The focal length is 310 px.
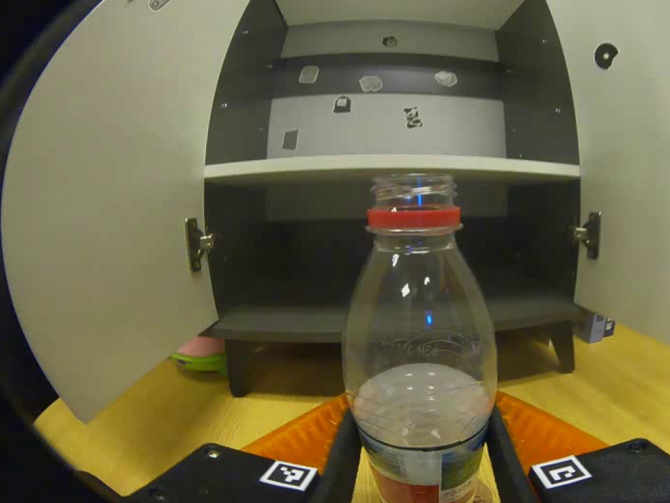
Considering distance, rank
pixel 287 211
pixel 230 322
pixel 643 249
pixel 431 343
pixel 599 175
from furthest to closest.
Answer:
pixel 287 211, pixel 230 322, pixel 599 175, pixel 643 249, pixel 431 343

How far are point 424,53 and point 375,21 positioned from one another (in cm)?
15.1

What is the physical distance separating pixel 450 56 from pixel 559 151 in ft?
1.195

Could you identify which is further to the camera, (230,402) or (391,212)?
(230,402)

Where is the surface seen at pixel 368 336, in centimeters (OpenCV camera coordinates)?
(1.0, 3.2, 9.8)

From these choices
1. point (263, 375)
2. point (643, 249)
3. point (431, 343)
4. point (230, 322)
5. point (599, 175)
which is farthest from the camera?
point (263, 375)

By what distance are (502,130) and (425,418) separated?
625mm

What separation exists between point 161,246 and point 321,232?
1.106 ft

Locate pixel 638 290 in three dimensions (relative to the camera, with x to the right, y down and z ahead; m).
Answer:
(0.279, 0.047, 0.182)

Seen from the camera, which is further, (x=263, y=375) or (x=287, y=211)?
(x=287, y=211)

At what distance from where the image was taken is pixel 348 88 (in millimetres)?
538

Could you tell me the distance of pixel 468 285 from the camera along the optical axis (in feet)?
0.308

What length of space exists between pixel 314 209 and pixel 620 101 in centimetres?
50.1

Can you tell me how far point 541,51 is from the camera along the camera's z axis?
310mm

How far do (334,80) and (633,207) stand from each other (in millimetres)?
576

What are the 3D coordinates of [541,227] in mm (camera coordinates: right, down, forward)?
(302, -40, 379)

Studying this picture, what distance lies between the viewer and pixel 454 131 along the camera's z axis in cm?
52.9

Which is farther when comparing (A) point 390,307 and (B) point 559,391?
(B) point 559,391

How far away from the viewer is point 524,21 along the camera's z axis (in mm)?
331

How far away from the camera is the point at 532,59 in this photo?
1.127 feet

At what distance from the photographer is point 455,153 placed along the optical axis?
1.765 feet

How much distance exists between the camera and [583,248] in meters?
0.269

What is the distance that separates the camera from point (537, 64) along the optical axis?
0.333 meters
